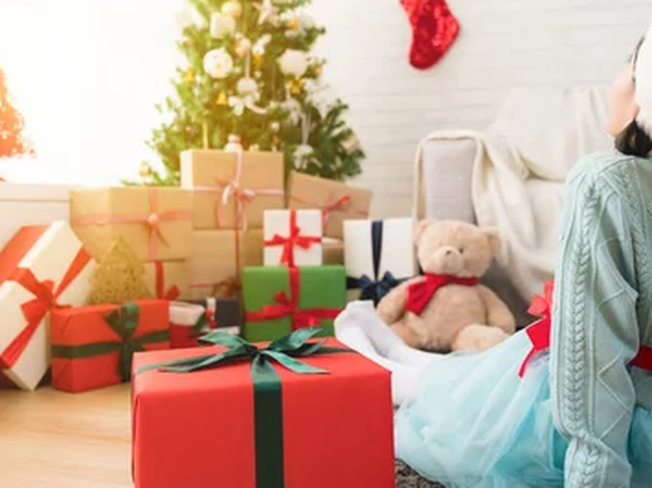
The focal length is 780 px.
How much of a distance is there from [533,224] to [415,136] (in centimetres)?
129

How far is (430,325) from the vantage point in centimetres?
218

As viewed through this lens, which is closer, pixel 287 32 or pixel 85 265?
pixel 85 265

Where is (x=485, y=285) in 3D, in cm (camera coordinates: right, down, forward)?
(52, 13, 249)

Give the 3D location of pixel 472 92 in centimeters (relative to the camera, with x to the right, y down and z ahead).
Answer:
(67, -69, 350)

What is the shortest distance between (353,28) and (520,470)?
9.65ft

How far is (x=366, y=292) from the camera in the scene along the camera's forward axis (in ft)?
8.02

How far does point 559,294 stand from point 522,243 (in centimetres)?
146

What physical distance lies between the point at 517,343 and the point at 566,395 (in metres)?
0.24

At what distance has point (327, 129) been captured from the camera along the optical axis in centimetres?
319

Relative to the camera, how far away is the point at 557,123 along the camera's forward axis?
280 cm

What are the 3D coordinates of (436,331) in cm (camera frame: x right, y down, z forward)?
(31, 24, 217)

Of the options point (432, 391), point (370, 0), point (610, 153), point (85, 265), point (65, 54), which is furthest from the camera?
point (370, 0)

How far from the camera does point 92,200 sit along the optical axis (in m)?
2.24

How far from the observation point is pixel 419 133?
11.9 ft

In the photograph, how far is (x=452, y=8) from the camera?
11.5ft

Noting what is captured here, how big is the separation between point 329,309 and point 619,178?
55.4 inches

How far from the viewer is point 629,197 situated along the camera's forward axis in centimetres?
96

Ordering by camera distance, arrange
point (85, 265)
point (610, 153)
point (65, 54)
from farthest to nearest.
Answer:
point (65, 54)
point (85, 265)
point (610, 153)

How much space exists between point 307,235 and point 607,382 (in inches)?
60.7

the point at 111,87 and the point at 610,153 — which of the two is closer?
the point at 610,153

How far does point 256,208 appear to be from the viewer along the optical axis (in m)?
2.60
